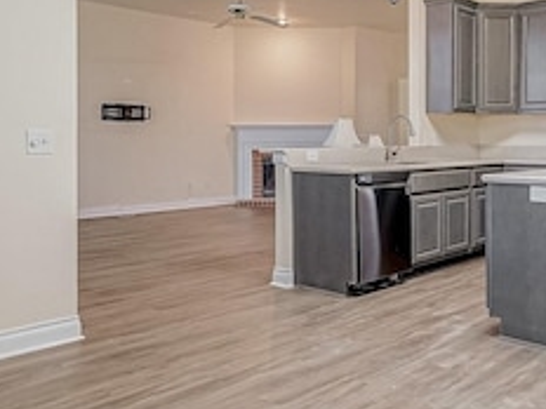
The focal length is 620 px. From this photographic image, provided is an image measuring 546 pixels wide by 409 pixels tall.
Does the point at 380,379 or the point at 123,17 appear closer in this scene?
the point at 380,379

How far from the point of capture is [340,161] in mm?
4872

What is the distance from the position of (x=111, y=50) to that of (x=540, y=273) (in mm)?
7586

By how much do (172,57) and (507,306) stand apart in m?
7.67

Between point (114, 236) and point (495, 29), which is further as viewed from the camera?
point (114, 236)

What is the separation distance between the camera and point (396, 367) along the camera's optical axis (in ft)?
9.98

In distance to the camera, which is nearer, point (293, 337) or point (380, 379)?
point (380, 379)

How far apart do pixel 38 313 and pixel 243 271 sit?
2.06 m

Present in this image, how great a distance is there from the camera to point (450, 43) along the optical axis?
18.3 feet

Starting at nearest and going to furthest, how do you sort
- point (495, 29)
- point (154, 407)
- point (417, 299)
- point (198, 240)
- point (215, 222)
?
point (154, 407) → point (417, 299) → point (495, 29) → point (198, 240) → point (215, 222)

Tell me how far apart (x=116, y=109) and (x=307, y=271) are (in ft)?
18.3

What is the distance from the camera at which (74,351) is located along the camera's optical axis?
11.6ft

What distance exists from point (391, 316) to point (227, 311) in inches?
42.0

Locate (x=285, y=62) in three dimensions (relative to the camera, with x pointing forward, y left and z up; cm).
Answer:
(1063, -28, 248)

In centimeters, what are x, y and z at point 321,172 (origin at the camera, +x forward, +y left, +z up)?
(456, -38, 25)

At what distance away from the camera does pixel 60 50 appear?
139 inches

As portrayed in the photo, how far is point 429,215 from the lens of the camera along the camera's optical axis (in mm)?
4976

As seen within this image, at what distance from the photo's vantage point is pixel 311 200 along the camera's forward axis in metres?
4.63

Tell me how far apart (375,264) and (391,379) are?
1672 mm

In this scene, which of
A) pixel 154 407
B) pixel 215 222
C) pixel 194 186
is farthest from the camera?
pixel 194 186

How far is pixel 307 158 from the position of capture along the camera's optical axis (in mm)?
4751

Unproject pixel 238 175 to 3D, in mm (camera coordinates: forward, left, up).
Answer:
(10769, 506, 538)

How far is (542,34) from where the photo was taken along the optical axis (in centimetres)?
558
